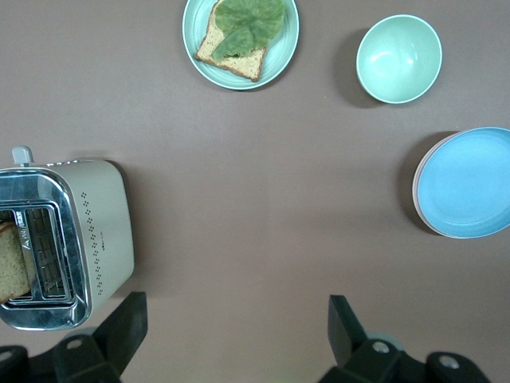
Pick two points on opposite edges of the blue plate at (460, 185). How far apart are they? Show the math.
Real size ≈ 18.9 cm
Edge pixels: (461, 132), (461, 237)
Size in the image = 237 - 132 = 105 px
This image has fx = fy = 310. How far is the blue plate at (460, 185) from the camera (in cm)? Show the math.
Distance from the camera = focal length · real size / size in the image = 310 · 18.9 / 105 = 55.8 cm
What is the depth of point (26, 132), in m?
0.593
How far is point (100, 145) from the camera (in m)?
0.592
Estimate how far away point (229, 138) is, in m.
0.578
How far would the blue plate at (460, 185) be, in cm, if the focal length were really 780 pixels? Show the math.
Distance from the camera = focal length · real size / size in the image = 780 · 18.9 / 105 = 140.4 cm
